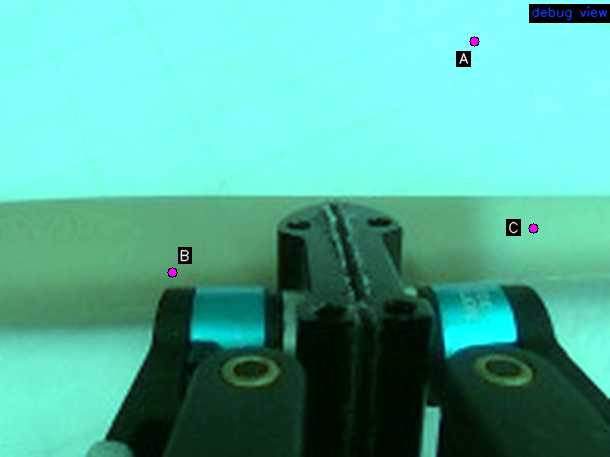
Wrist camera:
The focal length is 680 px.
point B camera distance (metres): 0.103
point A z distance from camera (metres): 0.157
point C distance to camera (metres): 0.105
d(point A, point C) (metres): 0.067
